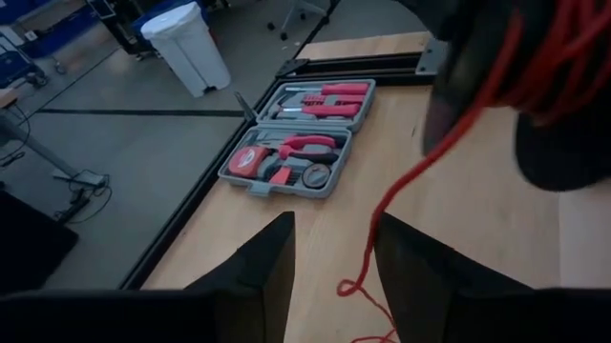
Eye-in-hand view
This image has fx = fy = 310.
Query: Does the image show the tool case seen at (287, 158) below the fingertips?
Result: no
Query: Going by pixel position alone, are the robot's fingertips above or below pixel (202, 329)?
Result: above
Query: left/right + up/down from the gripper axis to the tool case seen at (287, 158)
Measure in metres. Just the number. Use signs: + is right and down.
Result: (-0.042, 0.087)
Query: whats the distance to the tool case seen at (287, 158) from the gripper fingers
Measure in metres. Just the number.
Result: 0.380
